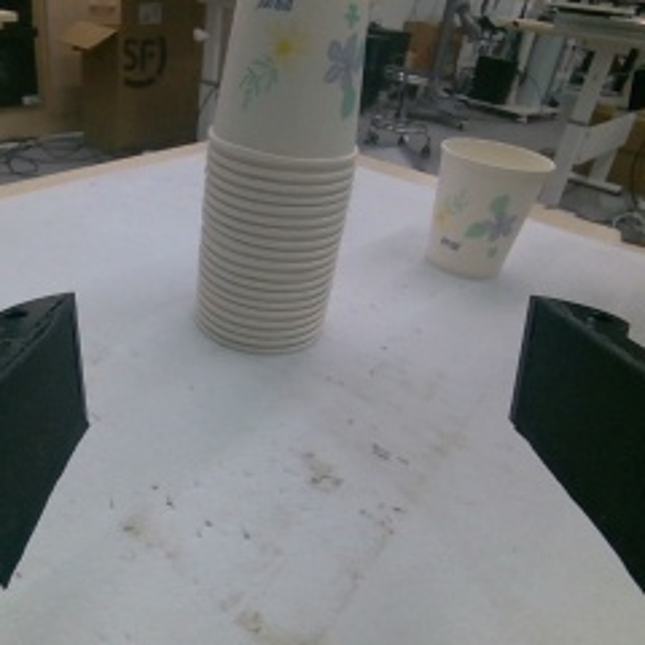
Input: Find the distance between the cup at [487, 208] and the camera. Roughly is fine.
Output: Estimated at 0.37 m.
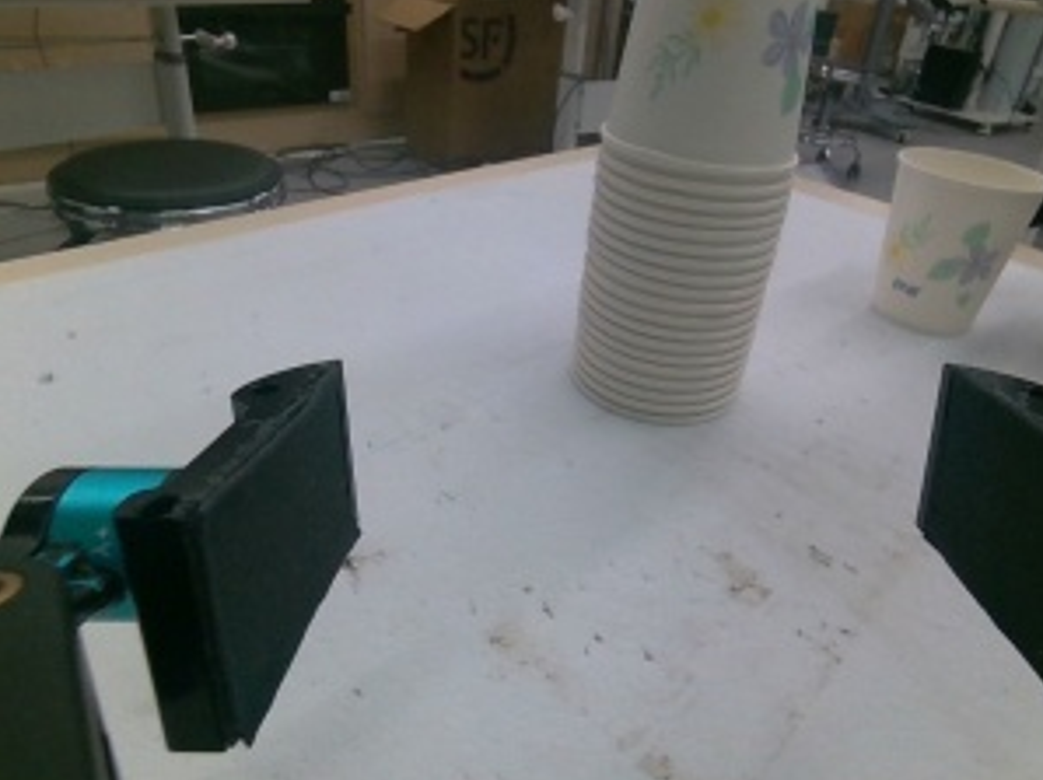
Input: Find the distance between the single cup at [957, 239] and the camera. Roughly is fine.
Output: Estimated at 0.36 m.
